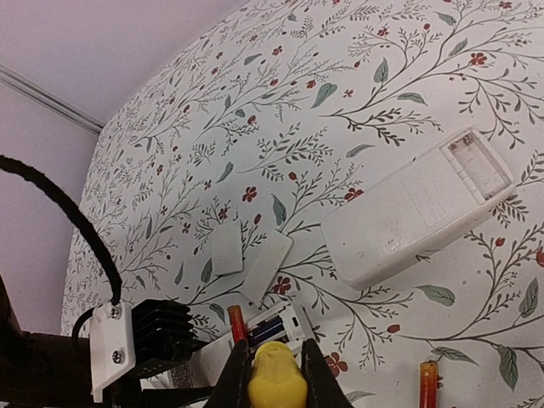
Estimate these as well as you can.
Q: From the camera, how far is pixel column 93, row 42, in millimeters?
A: Roughly 525 mm.
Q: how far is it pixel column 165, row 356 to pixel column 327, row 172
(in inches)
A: My estimate is 7.0 in.
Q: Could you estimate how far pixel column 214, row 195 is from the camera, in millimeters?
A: About 307 mm from the camera.
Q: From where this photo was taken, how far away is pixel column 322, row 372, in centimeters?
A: It's roughly 6.8 cm from the lens.
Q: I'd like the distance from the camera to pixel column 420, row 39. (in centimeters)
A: 22.0 cm.
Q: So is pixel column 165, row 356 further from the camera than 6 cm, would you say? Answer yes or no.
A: yes
